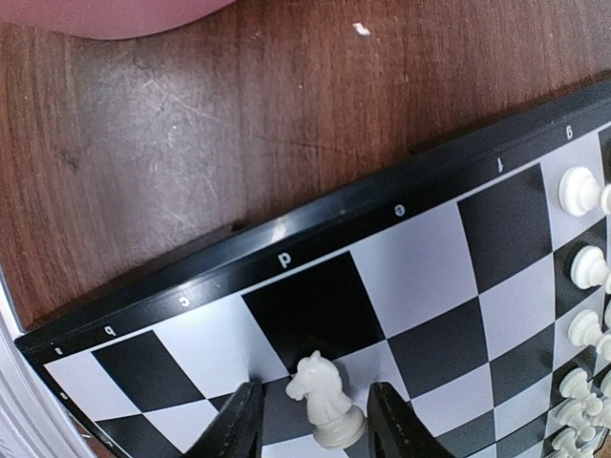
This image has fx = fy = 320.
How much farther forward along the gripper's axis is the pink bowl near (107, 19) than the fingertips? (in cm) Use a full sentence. The remaining forward travel before the fingers are even with the pink bowl near (107, 19) is 3cm.
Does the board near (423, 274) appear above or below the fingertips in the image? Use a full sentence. The board near (423, 274) appears above the fingertips in the image.
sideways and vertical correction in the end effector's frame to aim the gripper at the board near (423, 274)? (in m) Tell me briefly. Go 0.03m right and 0.04m up.
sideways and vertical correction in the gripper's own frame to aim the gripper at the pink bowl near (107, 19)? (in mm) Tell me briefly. Move 64mm left and 116mm up.
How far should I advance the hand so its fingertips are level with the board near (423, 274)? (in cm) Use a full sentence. Depth-wise, along the approach, the board near (423, 274) lies in front of the fingers by 1cm.
